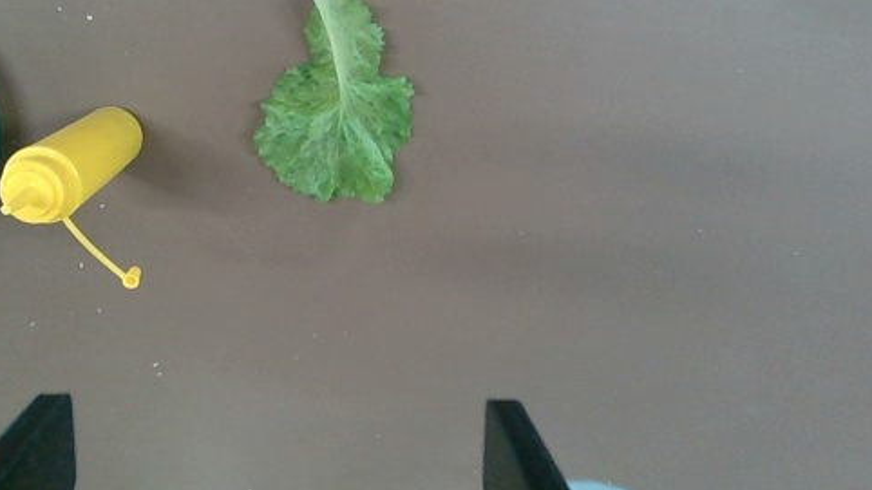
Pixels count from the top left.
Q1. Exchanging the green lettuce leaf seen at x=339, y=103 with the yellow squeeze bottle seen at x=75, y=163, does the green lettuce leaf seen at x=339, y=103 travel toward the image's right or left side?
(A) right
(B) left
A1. (B) left

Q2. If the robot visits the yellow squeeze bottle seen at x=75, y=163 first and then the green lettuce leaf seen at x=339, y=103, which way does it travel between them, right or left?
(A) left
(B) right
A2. (B) right

